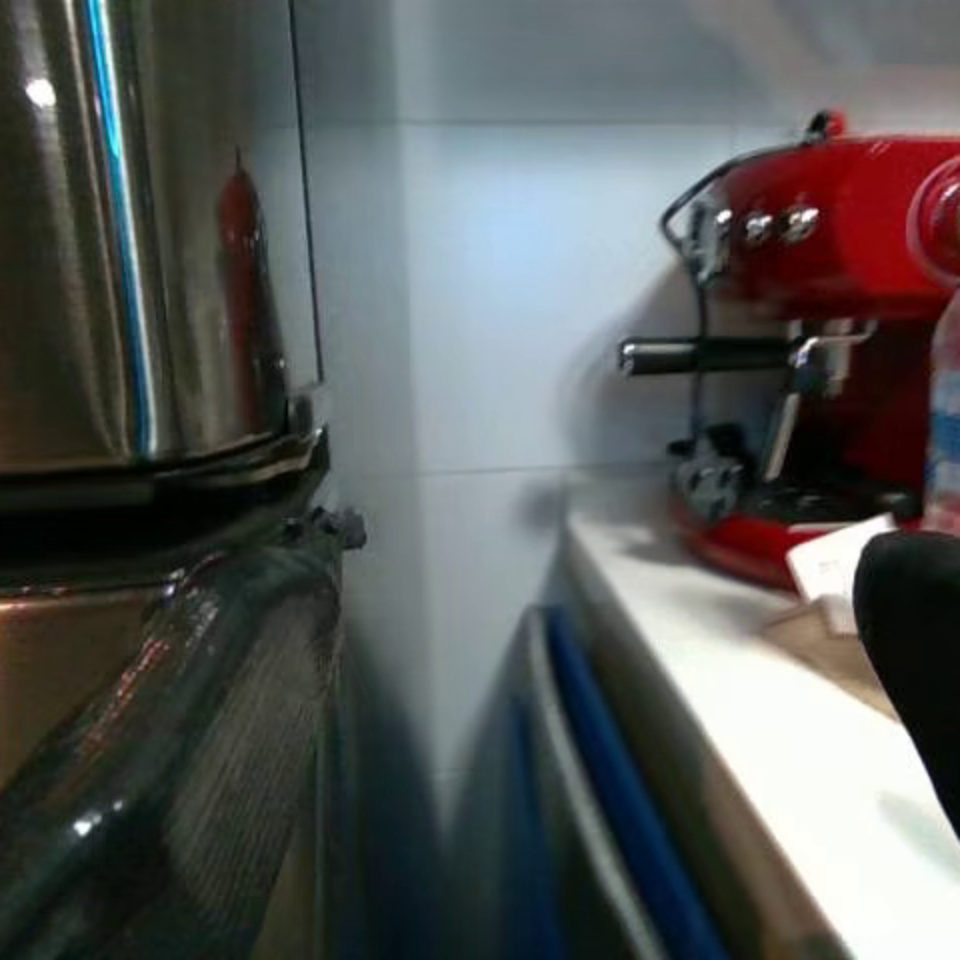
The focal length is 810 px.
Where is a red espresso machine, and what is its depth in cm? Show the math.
Location: (839, 239)
Endpoints: (683, 537), (935, 136)
Size in the image = √((935 - 683)² + (537 - 136)²) = 474 px
True size ≈ 30.0 cm
Distance = focal length × true size / size in the image = 810 × 30.0 / 474 = 51.3 cm
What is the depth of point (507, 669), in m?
0.75
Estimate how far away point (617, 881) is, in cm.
38.4
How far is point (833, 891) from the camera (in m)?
0.25
